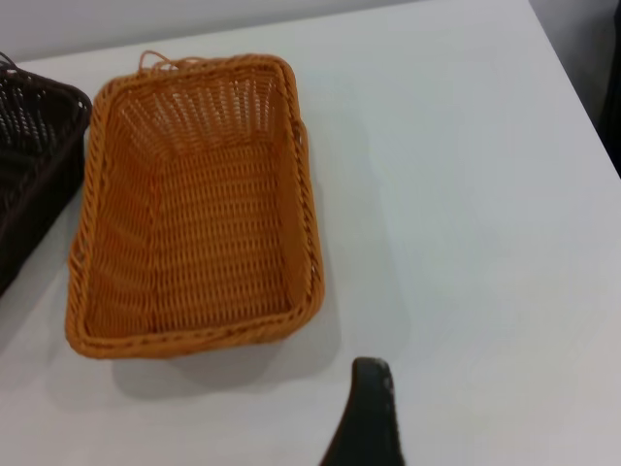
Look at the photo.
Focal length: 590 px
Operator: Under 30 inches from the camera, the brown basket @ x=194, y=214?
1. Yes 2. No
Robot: 1. Yes
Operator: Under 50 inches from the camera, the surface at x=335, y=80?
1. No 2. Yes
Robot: 2. Yes
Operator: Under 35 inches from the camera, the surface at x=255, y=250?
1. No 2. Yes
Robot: 2. Yes
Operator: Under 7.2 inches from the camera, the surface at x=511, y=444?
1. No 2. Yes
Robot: 1. No
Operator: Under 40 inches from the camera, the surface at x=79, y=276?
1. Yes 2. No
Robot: 1. Yes
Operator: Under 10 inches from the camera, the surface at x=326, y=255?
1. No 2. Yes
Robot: 1. No
